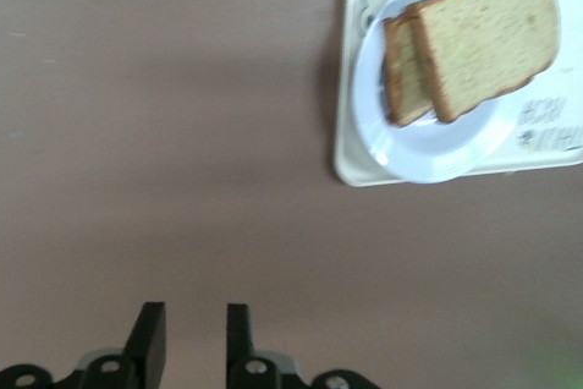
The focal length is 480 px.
**What move in the plane perpendicular to the gripper's axis makes the tool tip face the top slice near (485, 36) head-on?**
Right by 0.250 meters; up by 0.161 meters.

**How far vertically does the plate near (429, 151) sit from the gripper's forward line, in the gripper's own frame?**
Up by 0.050 meters.

**Moving forward 0.15 meters along where it's aimed, does the hand stay short of the plate near (429, 151)? Return a boolean.**
True

**Distance from the jaw tips to the top slice near (485, 36) along the approach axis?**
Roughly 0.285 meters.

